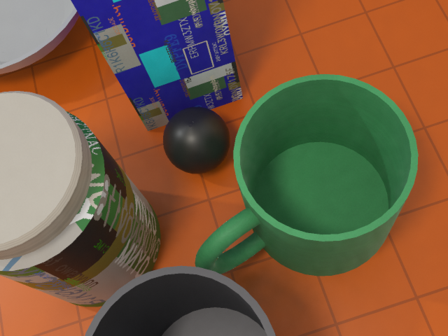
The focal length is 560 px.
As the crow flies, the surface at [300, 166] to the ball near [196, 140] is 2.6 inches.
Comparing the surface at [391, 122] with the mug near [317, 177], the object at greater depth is the mug near [317, 177].
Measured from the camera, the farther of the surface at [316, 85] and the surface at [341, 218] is the surface at [341, 218].
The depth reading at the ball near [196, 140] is 12.3 inches.
